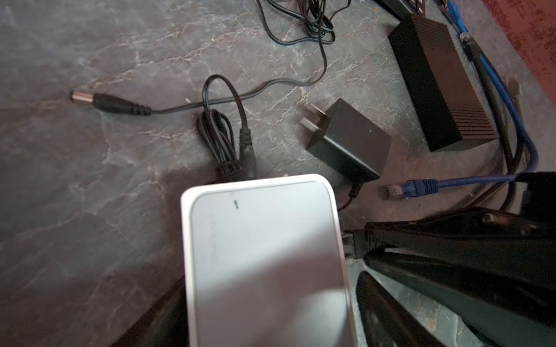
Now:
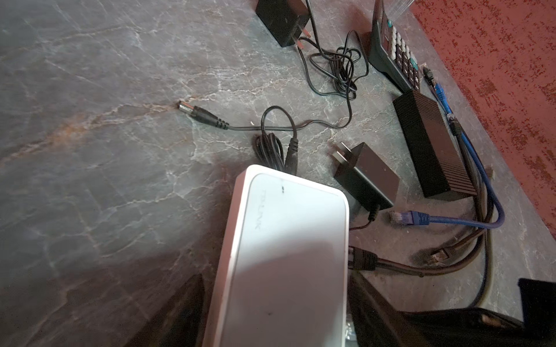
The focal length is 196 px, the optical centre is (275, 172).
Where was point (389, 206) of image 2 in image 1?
[375, 177]
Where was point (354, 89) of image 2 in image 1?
[329, 29]
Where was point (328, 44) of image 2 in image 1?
out of view
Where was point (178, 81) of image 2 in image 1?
[76, 63]
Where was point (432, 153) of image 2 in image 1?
[438, 94]
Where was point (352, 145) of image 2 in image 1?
[330, 104]
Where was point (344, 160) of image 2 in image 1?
[315, 127]
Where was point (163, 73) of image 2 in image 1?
[52, 56]
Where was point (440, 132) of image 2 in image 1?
[449, 65]
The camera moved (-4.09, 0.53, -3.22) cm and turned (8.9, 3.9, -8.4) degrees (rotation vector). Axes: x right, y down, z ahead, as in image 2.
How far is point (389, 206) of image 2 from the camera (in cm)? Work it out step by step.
In image 1: (375, 177)
Lens distortion: small
With the camera's turn undone = (375, 177) rotated by (-8.9, -3.9, 8.4) degrees = (357, 221)
Shift in x = 357 − 389 = -32 px
Pixels from centre = 357 − 275 = 82 px
Depth = (focal length × move right − pixels from centre × move ahead) / shift = (196 × (-4.09) − 82 × (-3.22)) / (-32) = (-801.64 − (-264.04)) / (-32) = -537.6 / (-32) = 16.8 cm
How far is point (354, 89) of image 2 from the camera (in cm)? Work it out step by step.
In image 1: (329, 29)
Lens distortion: small, but non-square pixels can throw off triangulation
Estimated depth ≈ 22.5 cm
